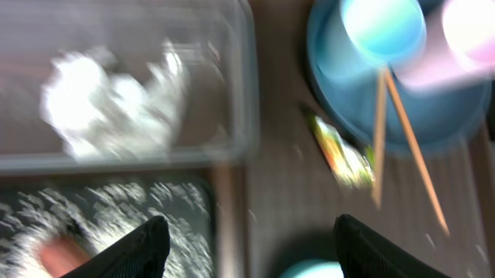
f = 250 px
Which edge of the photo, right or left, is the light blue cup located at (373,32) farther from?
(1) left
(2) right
1

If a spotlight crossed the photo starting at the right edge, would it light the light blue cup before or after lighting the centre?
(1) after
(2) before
2

